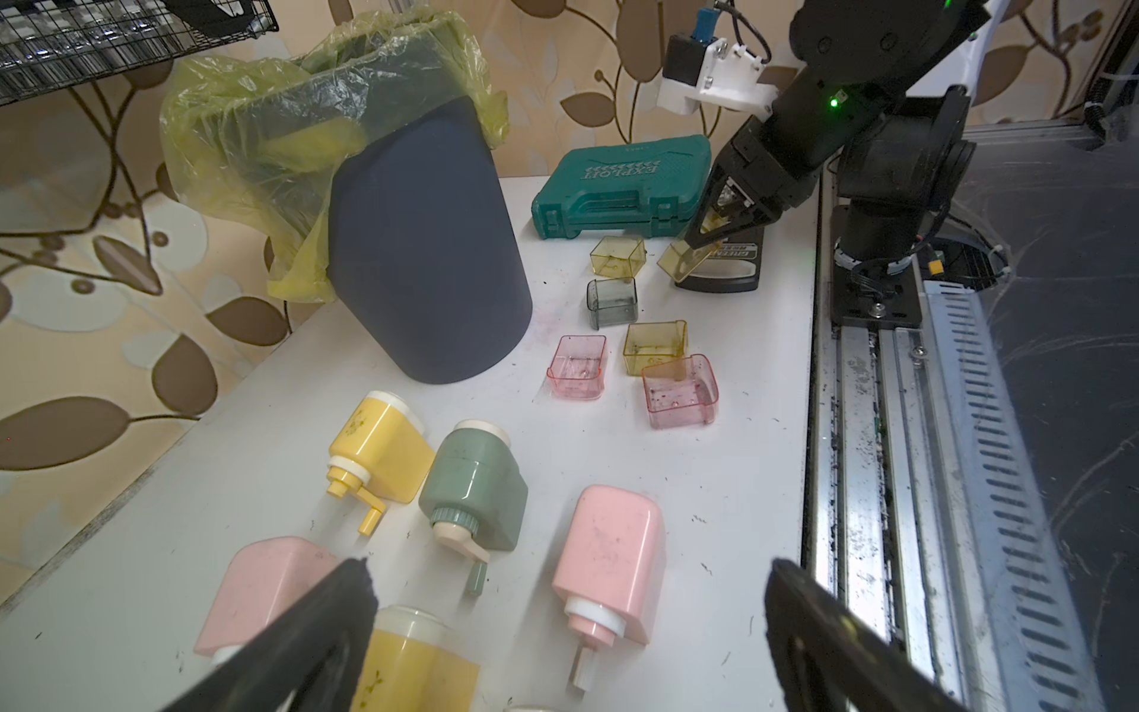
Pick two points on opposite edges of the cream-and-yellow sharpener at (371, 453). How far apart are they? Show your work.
Physical span ≈ 8.9 cm
Edge pixels: (346, 423), (410, 501)
Span in the image = √((410 − 346)² + (501 − 423)²) = 101 px
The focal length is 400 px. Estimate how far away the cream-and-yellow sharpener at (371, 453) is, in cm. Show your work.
Distance from the camera = focal length × physical span ÷ span in the image = 400 × 8.9 ÷ 101 = 35.2 cm
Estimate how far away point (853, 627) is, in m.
0.069
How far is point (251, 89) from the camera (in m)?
0.295
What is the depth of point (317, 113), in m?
0.257
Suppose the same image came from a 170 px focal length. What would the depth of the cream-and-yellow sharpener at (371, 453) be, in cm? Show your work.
Distance from the camera = focal length × physical span ÷ span in the image = 170 × 8.9 ÷ 101 = 15.0 cm
